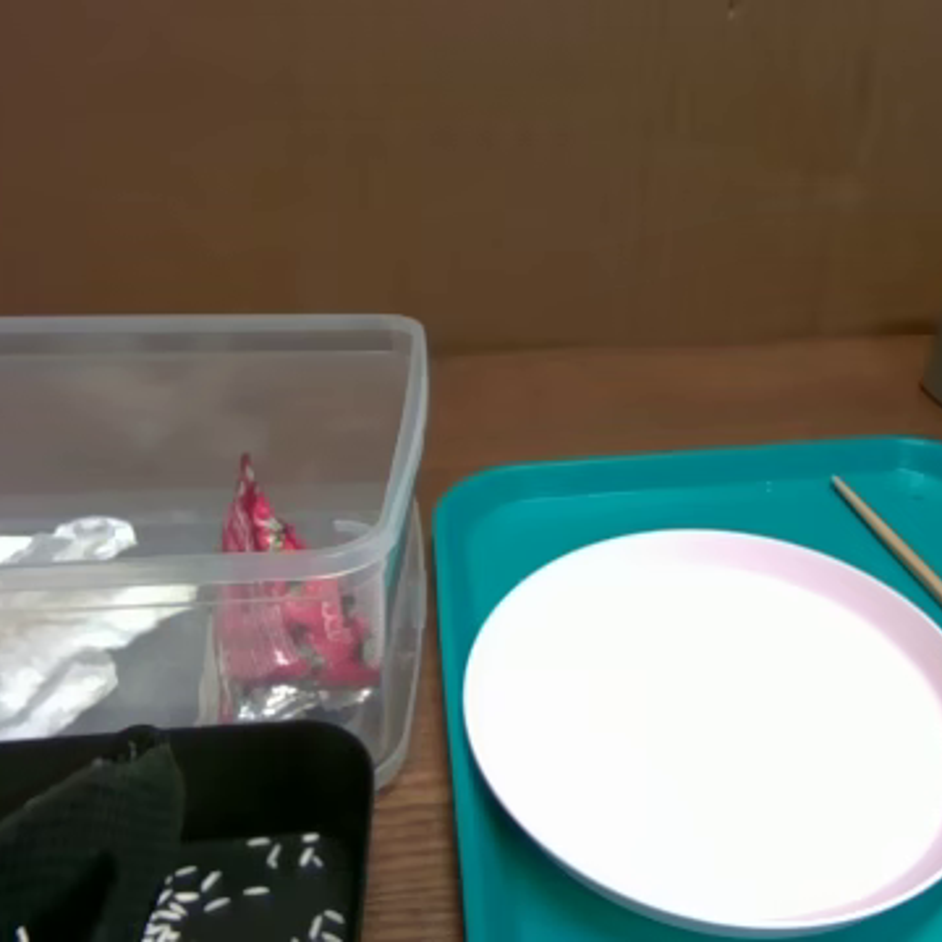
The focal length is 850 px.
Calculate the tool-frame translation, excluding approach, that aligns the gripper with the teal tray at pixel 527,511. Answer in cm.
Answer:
Left 3.2 cm; down 13.3 cm.
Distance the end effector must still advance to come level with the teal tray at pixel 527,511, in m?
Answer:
0.306 m.
